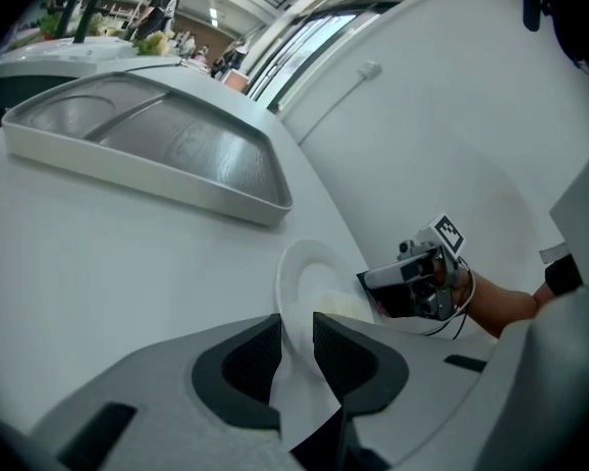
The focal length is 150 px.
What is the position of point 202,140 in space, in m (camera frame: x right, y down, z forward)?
(-0.120, -0.125, 0.165)

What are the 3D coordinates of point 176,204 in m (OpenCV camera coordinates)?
(-0.105, -0.028, 0.117)

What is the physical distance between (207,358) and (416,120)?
749mm

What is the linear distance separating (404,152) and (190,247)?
25.22 inches

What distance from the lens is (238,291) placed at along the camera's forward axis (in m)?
0.117

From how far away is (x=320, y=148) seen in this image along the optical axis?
0.681 metres

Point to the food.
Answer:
(340, 304)

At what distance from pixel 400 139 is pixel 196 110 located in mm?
616

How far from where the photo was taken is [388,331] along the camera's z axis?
7.1cm

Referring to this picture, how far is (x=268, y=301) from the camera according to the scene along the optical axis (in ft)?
0.421

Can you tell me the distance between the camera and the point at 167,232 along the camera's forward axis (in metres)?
0.099

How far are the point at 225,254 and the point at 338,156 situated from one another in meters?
0.653

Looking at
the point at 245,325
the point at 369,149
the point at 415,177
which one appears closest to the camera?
the point at 245,325

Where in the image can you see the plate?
[302, 267]

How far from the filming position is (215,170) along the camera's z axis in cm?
15.7

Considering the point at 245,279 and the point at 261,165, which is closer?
the point at 245,279

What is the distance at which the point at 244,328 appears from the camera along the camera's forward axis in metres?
0.079

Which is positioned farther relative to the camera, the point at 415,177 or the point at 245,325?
the point at 415,177

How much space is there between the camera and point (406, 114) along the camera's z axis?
416 millimetres
